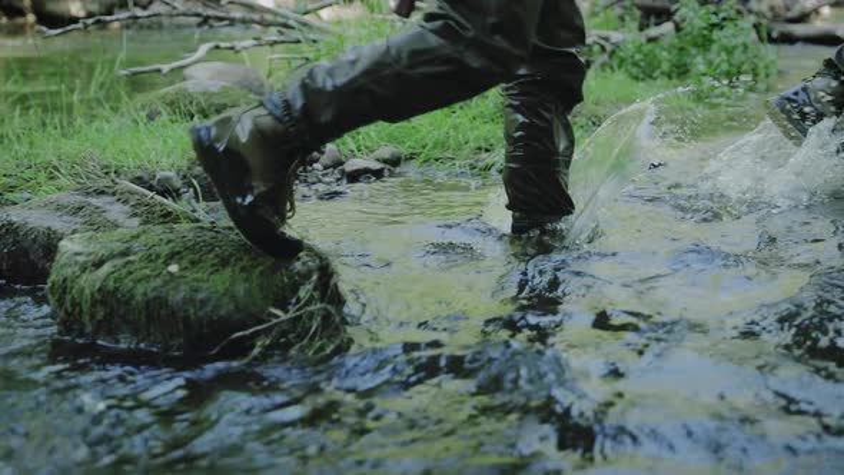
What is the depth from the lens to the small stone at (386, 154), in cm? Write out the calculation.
Edges: (375, 150), (403, 160)
True span across the view ≈ 15.4 cm
Span in the image = √((403 − 375)² + (160 − 150)²) = 30 px
Focal length ≈ 880 px
Depth = focal length × true span / span in the image = 880 × 15.4 / 30 = 451.7 cm
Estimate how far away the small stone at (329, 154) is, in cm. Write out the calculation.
Edges: (317, 162), (343, 162)
True span across the view ≈ 13.4 cm
Span in the image = 343 − 317 = 26 px
Depth = focal length × true span / span in the image = 880 × 13.4 / 26 = 453.5 cm
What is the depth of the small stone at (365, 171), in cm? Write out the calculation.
Edges: (342, 173), (388, 166)
True span across the view ≈ 23.1 cm
Span in the image = √((388 − 342)² + (173 − 166)²) = 47 px
Depth = focal length × true span / span in the image = 880 × 23.1 / 47 = 432.5 cm
